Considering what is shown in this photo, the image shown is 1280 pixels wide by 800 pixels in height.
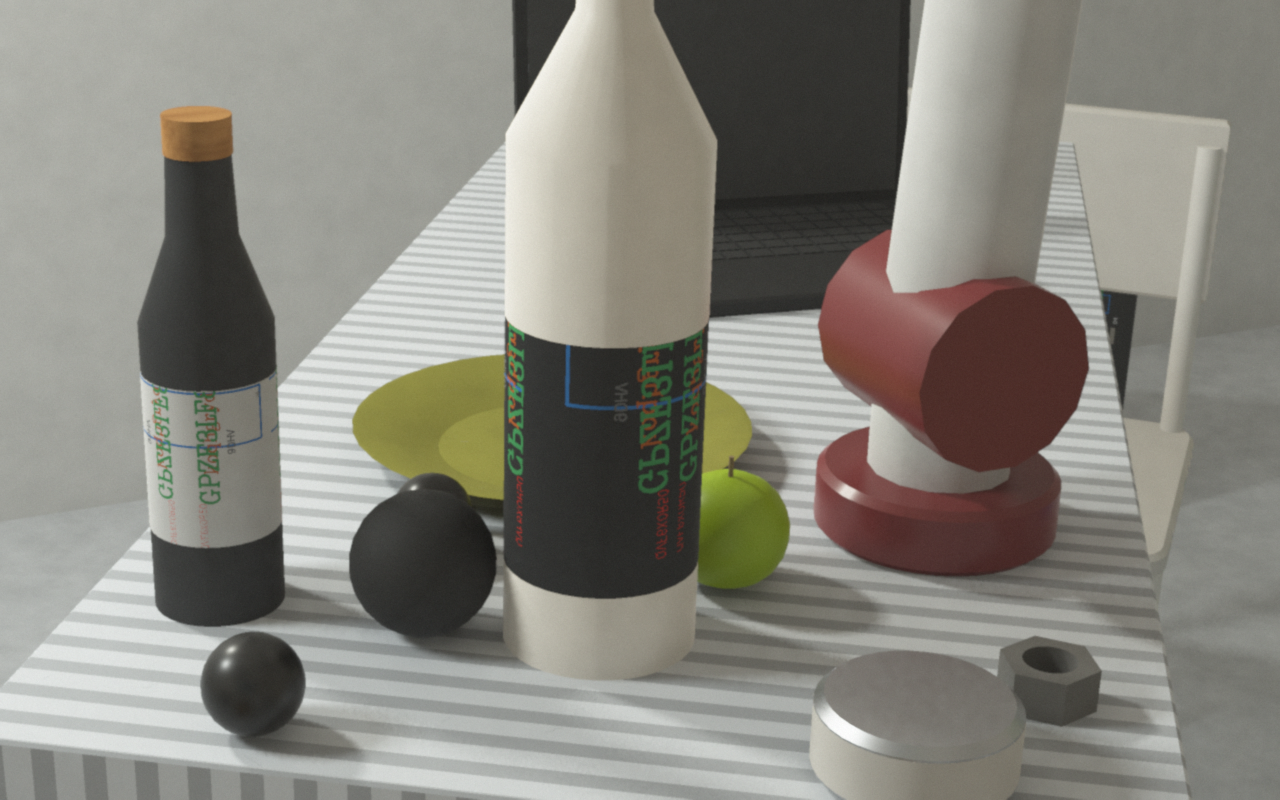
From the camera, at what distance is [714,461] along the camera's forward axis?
1073mm

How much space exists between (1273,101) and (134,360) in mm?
2347

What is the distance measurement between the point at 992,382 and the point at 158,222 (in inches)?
94.84

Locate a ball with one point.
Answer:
[422,563]

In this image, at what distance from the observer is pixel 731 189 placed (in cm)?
154.2

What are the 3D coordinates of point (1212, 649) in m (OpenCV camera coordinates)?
(0.838, 0.365, 2.941)

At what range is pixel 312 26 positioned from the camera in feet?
10.39

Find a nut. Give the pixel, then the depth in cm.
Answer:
(1051, 679), 85.3 cm

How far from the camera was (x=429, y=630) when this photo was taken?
2.929ft

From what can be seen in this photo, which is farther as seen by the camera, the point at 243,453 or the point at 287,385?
the point at 287,385

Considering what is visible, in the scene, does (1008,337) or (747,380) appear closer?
(1008,337)

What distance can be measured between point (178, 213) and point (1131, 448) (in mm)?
1771

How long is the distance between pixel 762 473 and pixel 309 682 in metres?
0.32

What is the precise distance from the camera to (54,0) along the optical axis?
2981 mm

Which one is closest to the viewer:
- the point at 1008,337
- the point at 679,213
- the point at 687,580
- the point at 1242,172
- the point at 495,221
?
the point at 679,213

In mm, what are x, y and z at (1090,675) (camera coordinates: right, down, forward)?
(192, 117, 857)

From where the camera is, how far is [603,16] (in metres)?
0.80

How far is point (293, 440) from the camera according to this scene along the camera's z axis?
112.4 centimetres

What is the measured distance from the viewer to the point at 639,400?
2.742 feet
